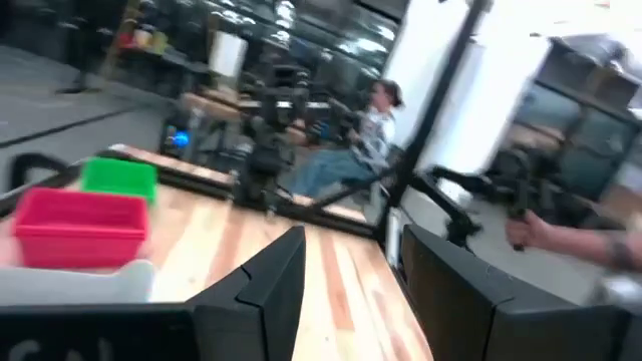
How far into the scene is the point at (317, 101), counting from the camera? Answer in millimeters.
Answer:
675 millimeters
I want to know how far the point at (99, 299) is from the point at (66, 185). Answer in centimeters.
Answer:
41.5 centimeters
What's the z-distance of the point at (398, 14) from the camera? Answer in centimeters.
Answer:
447.4 centimeters
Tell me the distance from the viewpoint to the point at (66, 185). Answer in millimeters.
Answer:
630 millimeters
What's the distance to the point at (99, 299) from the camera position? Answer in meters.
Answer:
0.338 meters
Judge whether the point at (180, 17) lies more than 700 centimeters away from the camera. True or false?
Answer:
false
